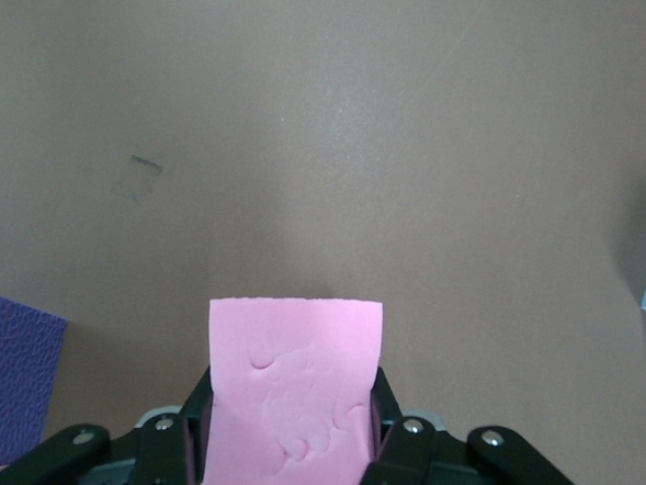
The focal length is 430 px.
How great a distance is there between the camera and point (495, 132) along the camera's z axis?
254 millimetres

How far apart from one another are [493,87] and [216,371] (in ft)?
0.776

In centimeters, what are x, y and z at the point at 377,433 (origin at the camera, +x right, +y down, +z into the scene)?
(1.7, 5.8, 12.9)

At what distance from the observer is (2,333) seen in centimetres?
15.9

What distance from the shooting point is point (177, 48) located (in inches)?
10.39

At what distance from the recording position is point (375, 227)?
0.751ft

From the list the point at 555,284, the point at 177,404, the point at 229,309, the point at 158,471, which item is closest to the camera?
the point at 158,471

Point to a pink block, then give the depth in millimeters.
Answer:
(294, 395), 136 millimeters

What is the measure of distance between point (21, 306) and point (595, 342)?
0.264 m

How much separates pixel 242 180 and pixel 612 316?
0.681ft

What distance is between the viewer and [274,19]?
27.6 cm

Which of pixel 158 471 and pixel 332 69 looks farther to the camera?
pixel 332 69

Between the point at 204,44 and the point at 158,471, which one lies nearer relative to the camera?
the point at 158,471

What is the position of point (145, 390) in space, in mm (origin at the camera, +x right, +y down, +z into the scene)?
(-82, 68, 195)

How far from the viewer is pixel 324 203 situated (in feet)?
0.762

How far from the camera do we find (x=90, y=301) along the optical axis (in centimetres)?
20.8

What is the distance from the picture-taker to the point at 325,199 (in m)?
0.233

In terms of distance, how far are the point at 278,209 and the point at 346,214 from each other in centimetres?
3.7
